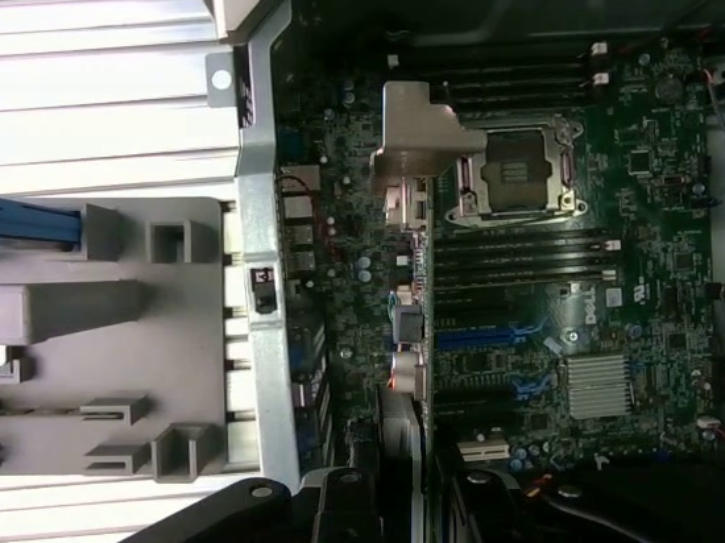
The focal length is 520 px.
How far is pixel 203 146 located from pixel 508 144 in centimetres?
22.3

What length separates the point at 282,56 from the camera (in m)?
0.263

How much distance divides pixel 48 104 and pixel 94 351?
18.8 centimetres

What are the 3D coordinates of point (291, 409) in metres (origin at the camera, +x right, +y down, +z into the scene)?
(-0.030, 0.060, 0.223)

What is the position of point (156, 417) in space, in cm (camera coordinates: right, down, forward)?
(-15.5, 11.0, 38.8)

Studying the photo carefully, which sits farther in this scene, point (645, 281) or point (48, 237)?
point (645, 281)

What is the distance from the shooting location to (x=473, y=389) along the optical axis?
0.372m

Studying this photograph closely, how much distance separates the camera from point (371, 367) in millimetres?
373

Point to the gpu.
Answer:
(406, 363)

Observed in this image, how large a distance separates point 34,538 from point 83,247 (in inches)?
9.36

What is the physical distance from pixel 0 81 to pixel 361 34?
0.898 feet

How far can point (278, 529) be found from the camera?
0.098 meters

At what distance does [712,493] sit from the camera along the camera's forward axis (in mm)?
305

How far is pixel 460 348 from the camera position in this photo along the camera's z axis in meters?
0.372

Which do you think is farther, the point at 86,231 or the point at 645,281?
the point at 645,281

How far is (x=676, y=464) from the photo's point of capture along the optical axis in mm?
361

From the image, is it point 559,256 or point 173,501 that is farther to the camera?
point 173,501

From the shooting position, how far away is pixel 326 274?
369 millimetres

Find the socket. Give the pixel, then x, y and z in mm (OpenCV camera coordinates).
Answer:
(514, 170), at (108, -71, 368)
